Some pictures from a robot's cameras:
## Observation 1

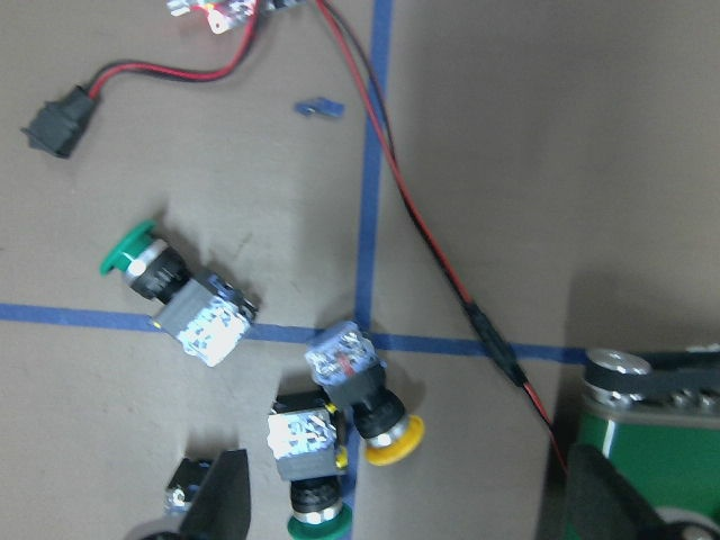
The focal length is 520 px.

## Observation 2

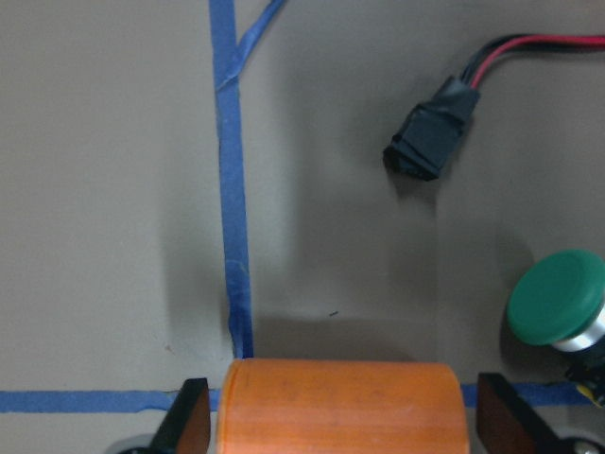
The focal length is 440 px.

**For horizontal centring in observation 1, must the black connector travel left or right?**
right

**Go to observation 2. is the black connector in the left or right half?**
right

